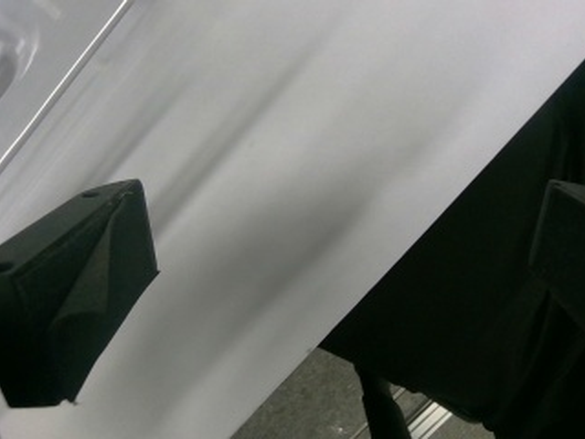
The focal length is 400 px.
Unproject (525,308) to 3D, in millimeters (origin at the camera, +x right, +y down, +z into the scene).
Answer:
(139, 53, 225)

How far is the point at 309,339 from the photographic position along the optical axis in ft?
0.491

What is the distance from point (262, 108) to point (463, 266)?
15.4cm

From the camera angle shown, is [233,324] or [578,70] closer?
[233,324]

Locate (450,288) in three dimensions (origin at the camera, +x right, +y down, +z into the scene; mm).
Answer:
(91, 39, 220)

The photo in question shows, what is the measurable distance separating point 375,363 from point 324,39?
0.669 feet

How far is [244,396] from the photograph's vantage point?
153mm

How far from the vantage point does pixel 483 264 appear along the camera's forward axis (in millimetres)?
216

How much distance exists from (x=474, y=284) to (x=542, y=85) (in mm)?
124

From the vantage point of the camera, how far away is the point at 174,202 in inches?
4.98

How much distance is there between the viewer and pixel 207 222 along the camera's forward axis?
130 millimetres

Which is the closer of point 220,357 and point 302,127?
point 302,127

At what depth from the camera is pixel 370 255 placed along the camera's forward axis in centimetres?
14.2

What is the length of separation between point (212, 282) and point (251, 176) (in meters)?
0.039

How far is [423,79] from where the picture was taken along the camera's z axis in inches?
4.90

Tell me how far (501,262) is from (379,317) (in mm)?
77

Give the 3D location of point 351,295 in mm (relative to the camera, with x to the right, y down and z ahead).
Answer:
(22, 28, 146)

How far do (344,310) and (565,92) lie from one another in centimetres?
19.3

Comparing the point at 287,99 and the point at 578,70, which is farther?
the point at 578,70

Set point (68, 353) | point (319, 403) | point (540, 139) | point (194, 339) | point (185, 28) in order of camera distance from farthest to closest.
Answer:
point (319, 403), point (540, 139), point (194, 339), point (185, 28), point (68, 353)

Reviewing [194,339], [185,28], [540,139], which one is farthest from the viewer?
[540,139]

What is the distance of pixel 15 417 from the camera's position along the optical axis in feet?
0.466

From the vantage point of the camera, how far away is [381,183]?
13.4cm
